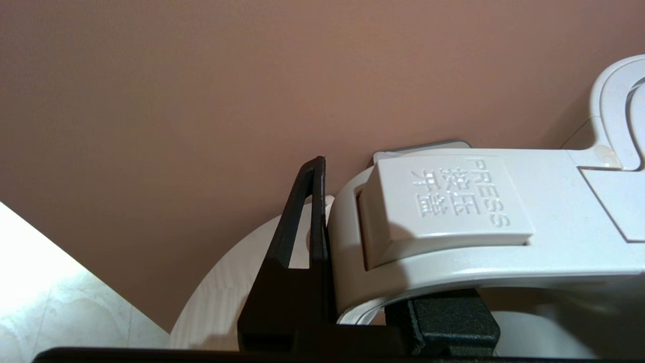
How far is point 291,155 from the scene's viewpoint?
0.50 meters

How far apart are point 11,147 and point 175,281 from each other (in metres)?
0.41

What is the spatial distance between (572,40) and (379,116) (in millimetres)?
303

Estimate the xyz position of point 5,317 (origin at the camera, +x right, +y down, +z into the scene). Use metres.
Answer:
(-1.183, 0.492, 1.209)

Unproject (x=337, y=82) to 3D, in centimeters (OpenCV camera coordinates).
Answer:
(1.8, -13.2, 42.1)

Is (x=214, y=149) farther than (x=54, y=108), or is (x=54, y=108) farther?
(x=214, y=149)

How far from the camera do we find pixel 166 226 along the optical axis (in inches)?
21.57

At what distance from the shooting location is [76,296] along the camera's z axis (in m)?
1.27

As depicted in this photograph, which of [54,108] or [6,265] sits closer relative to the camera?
[54,108]

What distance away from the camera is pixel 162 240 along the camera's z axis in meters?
0.57

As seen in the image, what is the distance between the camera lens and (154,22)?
0.31 metres

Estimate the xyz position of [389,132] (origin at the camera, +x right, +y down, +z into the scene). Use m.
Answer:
(0.104, -0.083, 0.517)

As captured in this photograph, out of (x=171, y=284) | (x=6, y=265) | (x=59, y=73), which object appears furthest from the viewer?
(x=6, y=265)

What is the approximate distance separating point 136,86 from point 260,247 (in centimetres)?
29.7

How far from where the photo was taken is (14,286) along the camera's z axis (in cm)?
128.1

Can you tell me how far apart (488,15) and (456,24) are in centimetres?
4.2

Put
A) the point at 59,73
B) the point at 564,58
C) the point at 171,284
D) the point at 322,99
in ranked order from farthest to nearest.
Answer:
the point at 171,284 > the point at 564,58 > the point at 322,99 > the point at 59,73

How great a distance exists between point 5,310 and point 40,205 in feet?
3.96

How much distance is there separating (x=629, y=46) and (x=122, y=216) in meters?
0.84

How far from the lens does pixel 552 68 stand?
0.51 metres

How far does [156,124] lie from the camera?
0.40 metres

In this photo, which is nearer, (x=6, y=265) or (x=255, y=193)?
(x=255, y=193)

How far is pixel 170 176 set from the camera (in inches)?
18.30
